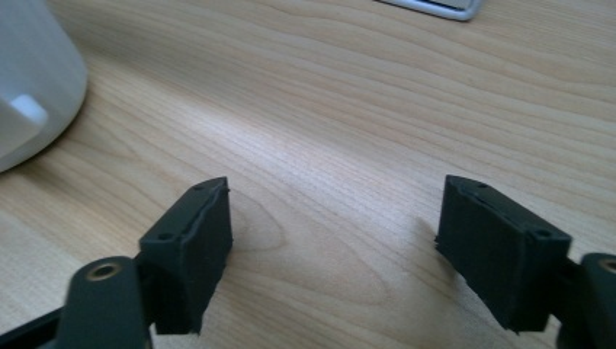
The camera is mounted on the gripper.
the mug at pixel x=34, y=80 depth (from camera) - 10.9 centimetres
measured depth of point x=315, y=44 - 15.5 centimetres
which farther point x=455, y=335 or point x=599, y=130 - point x=599, y=130
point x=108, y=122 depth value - 13.1 centimetres
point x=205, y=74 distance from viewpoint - 14.5 centimetres
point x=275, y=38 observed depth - 15.7 centimetres
